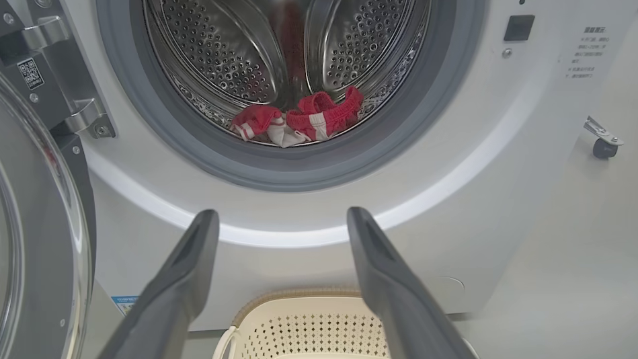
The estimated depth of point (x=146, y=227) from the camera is 0.356 m.
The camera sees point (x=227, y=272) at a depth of 0.420 m.
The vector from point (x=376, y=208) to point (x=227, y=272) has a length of 0.204 m.
